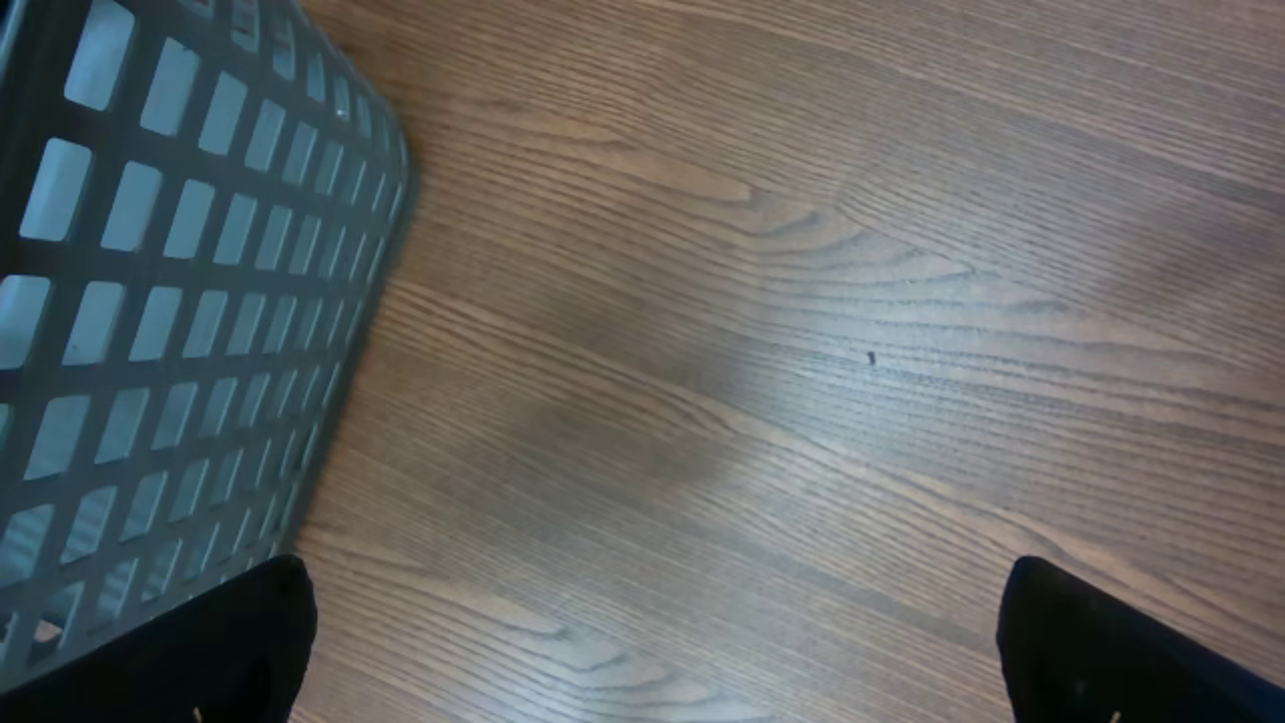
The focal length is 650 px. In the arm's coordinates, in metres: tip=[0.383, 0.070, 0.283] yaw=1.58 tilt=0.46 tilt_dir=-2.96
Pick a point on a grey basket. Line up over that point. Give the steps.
Grey basket: pixel (207, 173)
Spot straight below the gripper: (685, 418)
Offset right in the image ≈ -0.157 m
Offset up in the image ≈ 0.095 m
Image right, in the arm's axes = (cos(yaw), sin(yaw)) = (cos(1.58), sin(1.58)) = (-0.009, 1.000)
Image up, in the arm's axes = (-sin(yaw), cos(yaw)) = (-1.000, -0.009)
Move = offset right * image right + offset up * image up = -0.157 * (-0.009, 1.000) + 0.095 * (-1.000, -0.009) = (-0.094, -0.158) m
Target = tip + move = (0.383, 0.070) + (-0.094, -0.158) = (0.289, -0.088) m
Length of the move = sqrt((-0.094)^2 + (-0.158)^2) = 0.184 m
Lined up before the move (within 0.02 m)? 0.184 >= 0.02, so no
